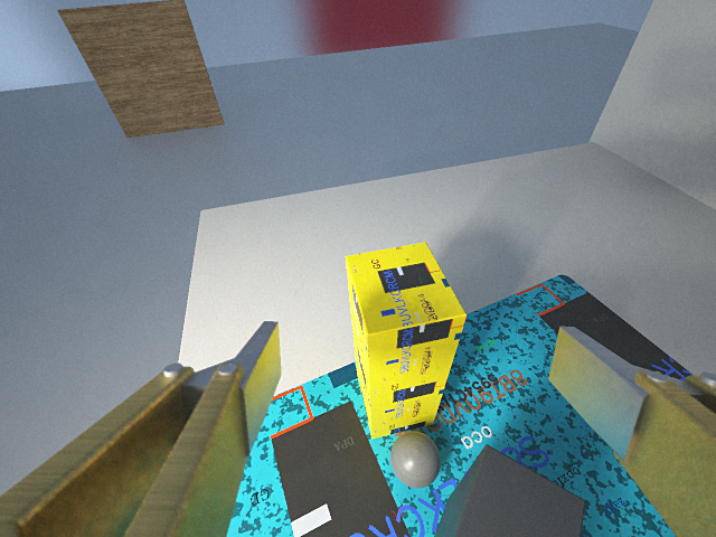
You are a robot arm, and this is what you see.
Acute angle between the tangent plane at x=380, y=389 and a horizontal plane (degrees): 90
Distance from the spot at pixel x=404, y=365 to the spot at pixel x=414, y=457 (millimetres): 90
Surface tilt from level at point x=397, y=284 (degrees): 0
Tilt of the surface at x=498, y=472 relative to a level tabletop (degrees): 0
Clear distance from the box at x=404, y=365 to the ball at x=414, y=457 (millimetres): 8
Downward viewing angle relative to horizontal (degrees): 45
